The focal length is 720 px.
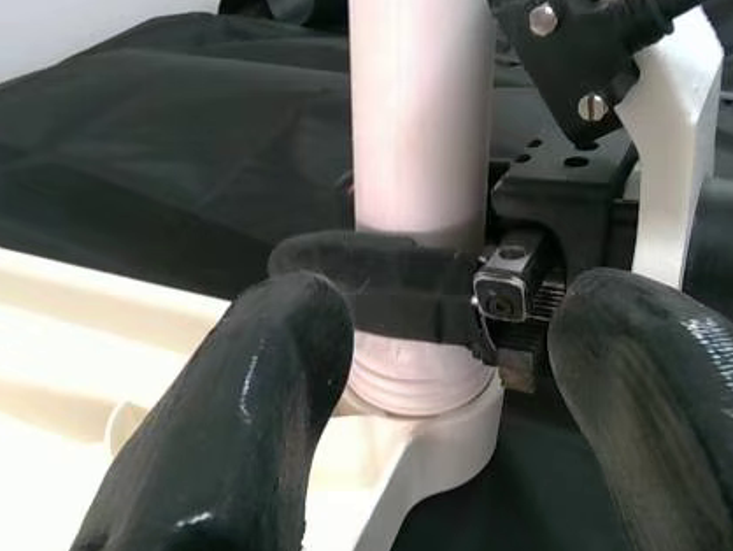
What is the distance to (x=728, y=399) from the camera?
0.06 m

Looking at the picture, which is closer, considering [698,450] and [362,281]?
[698,450]

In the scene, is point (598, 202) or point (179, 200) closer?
point (598, 202)

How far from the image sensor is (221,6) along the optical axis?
63.5cm

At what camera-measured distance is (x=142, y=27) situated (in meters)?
0.56

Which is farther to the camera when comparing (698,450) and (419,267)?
(419,267)

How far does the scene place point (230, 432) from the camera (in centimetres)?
6.4

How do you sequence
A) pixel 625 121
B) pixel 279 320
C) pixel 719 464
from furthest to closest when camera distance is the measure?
1. pixel 625 121
2. pixel 279 320
3. pixel 719 464

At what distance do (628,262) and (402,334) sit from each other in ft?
0.19

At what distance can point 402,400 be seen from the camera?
20.2 centimetres

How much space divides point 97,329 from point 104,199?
0.12m

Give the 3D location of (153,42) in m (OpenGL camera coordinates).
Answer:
(-0.156, 0.170, -0.523)

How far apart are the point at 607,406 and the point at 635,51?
0.08 metres

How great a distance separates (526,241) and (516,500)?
9.2cm

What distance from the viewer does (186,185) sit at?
35.9 centimetres

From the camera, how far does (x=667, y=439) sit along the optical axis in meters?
0.07

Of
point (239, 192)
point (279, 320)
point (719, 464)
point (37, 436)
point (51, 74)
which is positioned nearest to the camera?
point (719, 464)

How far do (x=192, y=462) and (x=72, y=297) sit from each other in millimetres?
222

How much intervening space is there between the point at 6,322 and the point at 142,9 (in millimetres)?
412

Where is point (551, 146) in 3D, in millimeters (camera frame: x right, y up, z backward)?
(45, 31, -171)

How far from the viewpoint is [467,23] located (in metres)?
0.17

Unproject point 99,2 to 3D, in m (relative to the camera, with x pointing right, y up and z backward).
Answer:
(-0.211, 0.215, -0.564)

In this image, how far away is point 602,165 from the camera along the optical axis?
159 millimetres
